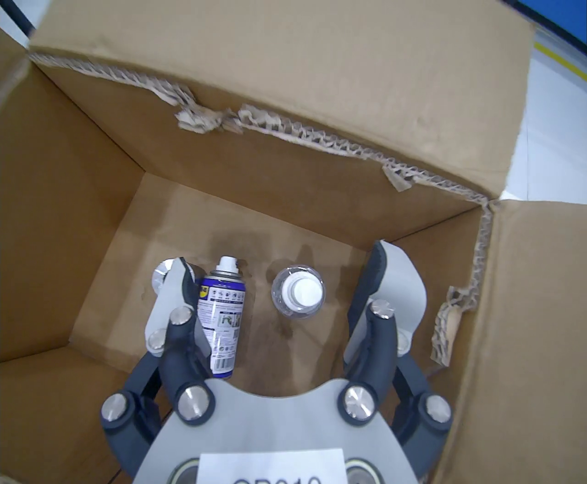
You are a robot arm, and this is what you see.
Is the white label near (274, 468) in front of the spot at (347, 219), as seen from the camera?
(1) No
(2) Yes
(2)
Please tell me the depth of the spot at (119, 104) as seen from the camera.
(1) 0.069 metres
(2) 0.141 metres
(2)
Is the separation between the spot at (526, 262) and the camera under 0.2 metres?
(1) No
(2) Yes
(2)
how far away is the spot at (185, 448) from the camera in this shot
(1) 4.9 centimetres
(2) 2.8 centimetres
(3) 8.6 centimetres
(1)
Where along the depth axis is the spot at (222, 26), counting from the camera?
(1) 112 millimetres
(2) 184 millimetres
(1)
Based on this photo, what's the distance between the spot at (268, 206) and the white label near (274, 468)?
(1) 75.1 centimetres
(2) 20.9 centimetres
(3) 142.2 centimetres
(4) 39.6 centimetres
(2)
